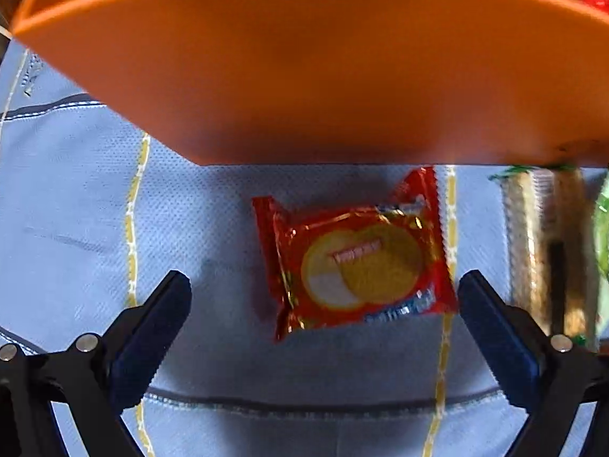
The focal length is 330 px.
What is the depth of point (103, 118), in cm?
16.0
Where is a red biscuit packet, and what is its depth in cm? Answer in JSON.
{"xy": [364, 263], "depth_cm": 12.3}
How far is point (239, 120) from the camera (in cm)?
9.5
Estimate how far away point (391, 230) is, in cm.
12.4
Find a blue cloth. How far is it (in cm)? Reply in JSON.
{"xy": [314, 426], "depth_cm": 13.1}
